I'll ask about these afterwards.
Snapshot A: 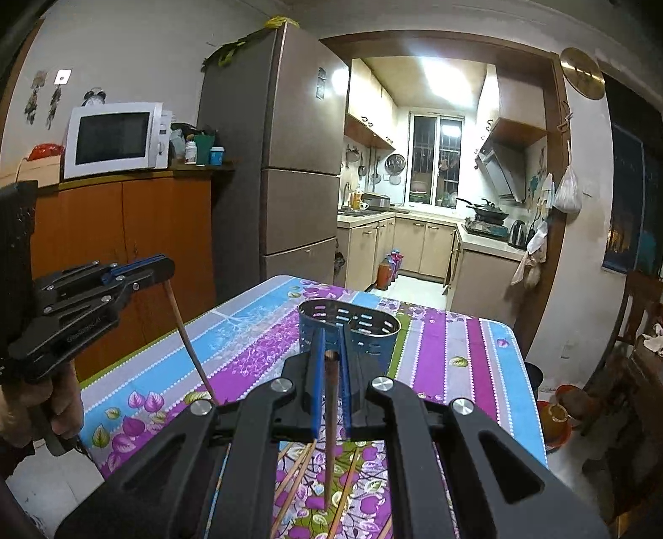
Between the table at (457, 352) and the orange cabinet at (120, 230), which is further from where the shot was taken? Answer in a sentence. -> The orange cabinet is more distant.
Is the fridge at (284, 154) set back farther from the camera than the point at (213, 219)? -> no
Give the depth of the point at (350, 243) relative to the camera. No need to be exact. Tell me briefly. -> About 6 ft from the camera.
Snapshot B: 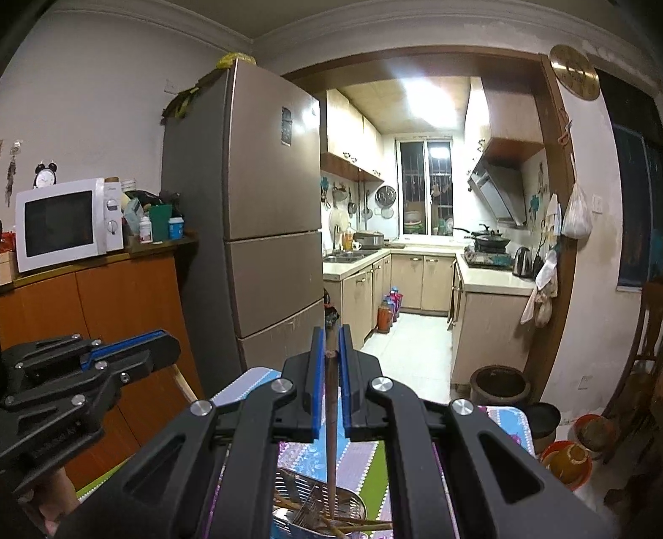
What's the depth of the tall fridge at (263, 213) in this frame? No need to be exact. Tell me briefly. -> Roughly 3 ft.
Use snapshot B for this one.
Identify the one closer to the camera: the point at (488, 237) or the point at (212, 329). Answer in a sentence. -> The point at (212, 329) is in front.
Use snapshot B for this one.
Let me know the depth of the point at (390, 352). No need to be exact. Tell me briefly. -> Close to 7 ft.
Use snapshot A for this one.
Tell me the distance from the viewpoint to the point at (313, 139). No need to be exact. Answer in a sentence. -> I'd estimate 4 ft.
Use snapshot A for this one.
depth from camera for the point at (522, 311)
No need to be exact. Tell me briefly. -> About 5 ft from the camera.
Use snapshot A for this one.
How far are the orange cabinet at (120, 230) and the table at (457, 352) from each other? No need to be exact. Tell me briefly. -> Approximately 3 ft.
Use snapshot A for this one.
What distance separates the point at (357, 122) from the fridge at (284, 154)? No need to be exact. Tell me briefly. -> Roughly 5 ft.
